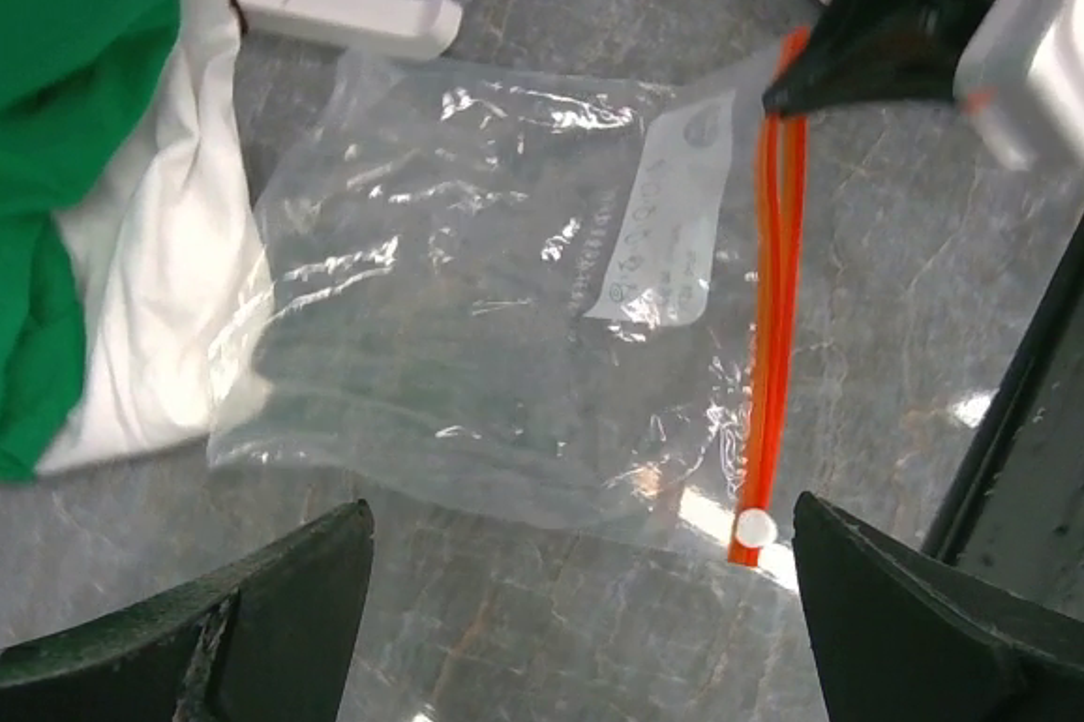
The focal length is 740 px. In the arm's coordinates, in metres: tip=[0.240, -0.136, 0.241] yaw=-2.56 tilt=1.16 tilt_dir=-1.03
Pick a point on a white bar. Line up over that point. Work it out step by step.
White bar: pixel (344, 8)
Where the gripper would land: (547, 589)
Offset right in the image ≈ -0.121 m
Offset up in the image ≈ 0.325 m
Image right, in the arm's axes = (cos(yaw), sin(yaw)) = (cos(-2.56), sin(-2.56)) = (-0.836, -0.549)
Image up, in the arm's axes = (-sin(yaw), cos(yaw)) = (0.549, -0.836)
Move = offset right × image right + offset up × image up = -0.121 × (-0.836, -0.549) + 0.325 × (0.549, -0.836) = (0.280, -0.205) m
Target = tip + move = (0.240, -0.136) + (0.280, -0.205) = (0.520, -0.341) m
Length of the move = √(0.280² + (-0.205)²) = 0.347 m
Lined up before moving (within 0.02 m)? 0.347 ≥ 0.02, so no
